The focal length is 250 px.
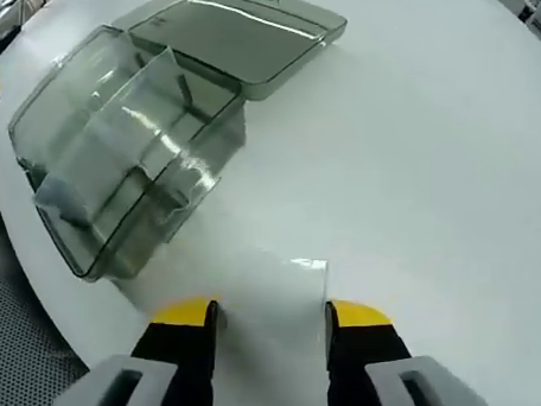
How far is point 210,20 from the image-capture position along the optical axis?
0.161 metres

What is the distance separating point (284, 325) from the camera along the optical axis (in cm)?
12.1

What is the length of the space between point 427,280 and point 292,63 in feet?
0.495

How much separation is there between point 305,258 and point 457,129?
0.164 m

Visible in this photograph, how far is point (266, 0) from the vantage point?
166mm

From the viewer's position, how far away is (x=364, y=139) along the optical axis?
0.152 m

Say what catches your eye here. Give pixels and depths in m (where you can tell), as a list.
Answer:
- clear box [119, 157]
- table [433, 163]: 0.148 m
- divider [260, 284]: 0.128 m
- flat lid [243, 32]: 0.156 m

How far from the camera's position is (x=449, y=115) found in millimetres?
162

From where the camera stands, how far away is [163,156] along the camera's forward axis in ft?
0.484

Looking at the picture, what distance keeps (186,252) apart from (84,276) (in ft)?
0.199

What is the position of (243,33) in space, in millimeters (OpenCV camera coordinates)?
(-19, -126, 155)

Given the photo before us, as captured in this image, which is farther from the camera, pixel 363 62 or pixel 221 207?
pixel 363 62

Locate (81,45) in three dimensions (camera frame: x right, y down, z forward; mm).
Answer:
(-154, -126, 128)

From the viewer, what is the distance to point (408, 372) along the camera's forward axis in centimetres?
5.2

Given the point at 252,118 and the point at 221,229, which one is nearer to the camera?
the point at 221,229

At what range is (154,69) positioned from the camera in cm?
11.0

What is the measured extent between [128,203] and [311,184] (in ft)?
0.371

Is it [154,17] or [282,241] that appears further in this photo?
[154,17]
